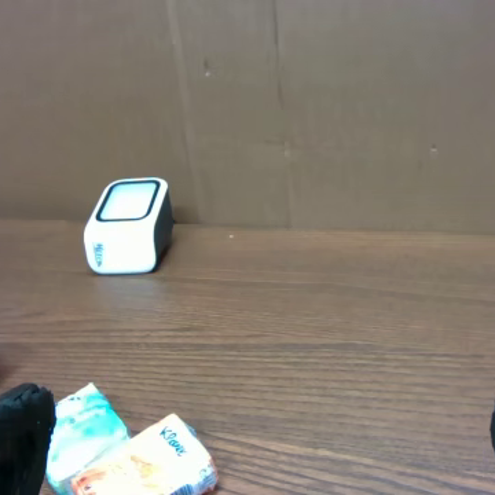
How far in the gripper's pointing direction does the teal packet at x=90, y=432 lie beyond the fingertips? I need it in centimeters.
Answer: 14.1 cm more.
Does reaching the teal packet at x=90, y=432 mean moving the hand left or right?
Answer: The teal packet at x=90, y=432? left.
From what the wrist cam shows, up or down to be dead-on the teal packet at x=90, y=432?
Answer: It has to go down to point at the teal packet at x=90, y=432.
